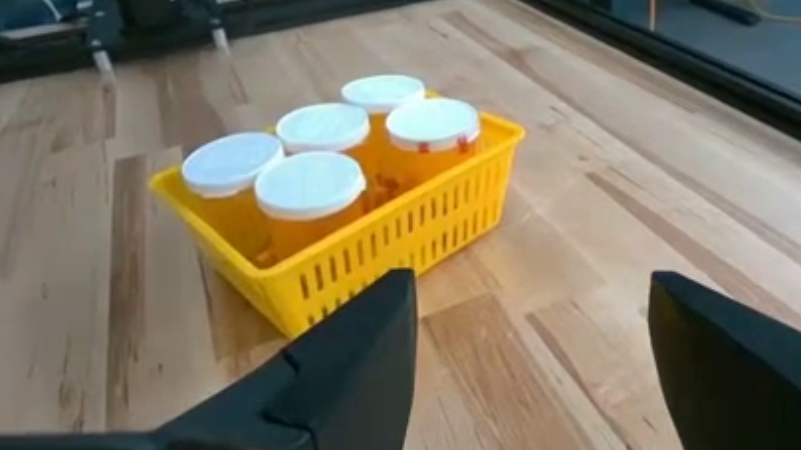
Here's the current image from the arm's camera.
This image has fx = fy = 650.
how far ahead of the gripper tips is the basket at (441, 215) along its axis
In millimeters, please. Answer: 183 mm
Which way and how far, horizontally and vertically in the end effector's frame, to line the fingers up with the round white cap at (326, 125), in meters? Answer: Left by 0.086 m / down by 0.027 m
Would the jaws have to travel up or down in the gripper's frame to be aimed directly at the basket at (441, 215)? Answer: Down
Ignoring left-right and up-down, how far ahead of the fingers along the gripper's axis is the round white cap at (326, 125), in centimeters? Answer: 20.5 cm
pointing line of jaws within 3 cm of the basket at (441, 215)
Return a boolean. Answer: False
